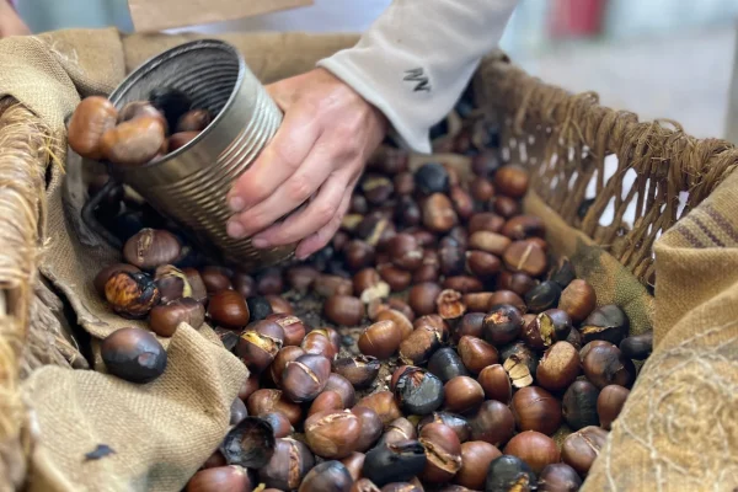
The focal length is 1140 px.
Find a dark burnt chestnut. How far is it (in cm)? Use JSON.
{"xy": [133, 354], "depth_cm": 52.1}
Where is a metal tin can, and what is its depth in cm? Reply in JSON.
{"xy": [210, 150], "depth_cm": 56.8}
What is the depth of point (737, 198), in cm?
53.2
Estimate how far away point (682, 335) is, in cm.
50.2
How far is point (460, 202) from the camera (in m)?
0.74
